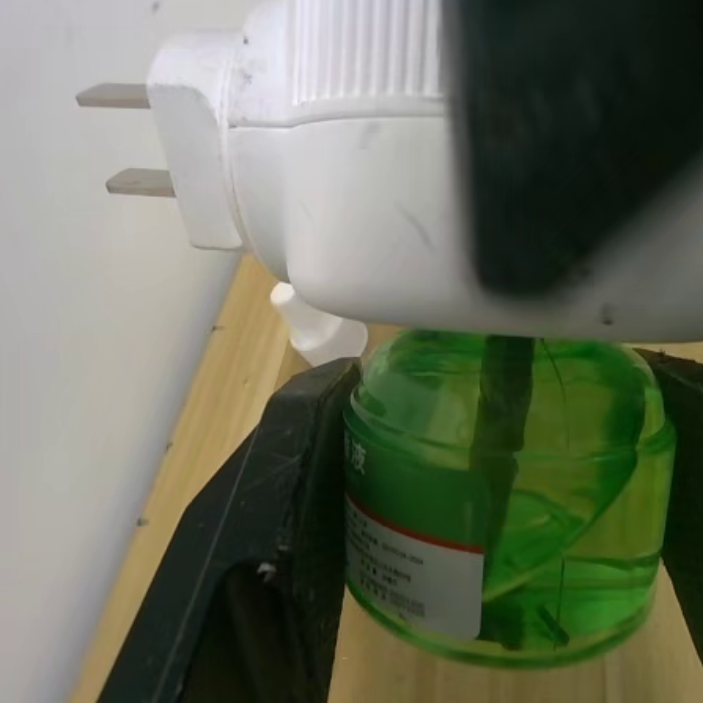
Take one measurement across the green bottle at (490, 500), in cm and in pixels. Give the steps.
True size ≈ 3.8 cm
Opposite edges: (346, 491), (666, 512)
Size in the image = √((666 − 346)² + (512 − 491)²) = 321 px
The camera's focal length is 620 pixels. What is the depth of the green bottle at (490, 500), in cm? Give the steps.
Distance from the camera = focal length × true size ÷ size in the image = 620 × 3.8 ÷ 321 = 7.3 cm
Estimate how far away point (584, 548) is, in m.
0.069
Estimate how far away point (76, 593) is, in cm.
23.4
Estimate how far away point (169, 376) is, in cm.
29.2
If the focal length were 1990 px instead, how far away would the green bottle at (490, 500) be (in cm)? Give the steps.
Distance from the camera = focal length × true size ÷ size in the image = 1990 × 3.8 ÷ 321 = 23.6 cm
